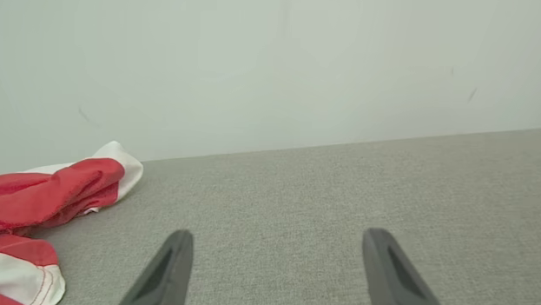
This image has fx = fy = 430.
Depth estimate for the spot at [480, 294], please. about 24.1 cm
What's the z-distance of the spot at [305, 96] from the camera? about 65.2 cm
Check whether the spot at [443, 227] lies at a greater depth than the spot at [102, 85]. no
what is distance of the spot at [240, 27] to the camera about 62.2 cm
What is the depth value of the spot at [397, 273]? about 9.1 cm
What is the depth value of the spot at [115, 131]? about 67.4 cm
How distant is the spot at [305, 96] from the spot at [240, 27]? about 13.2 cm
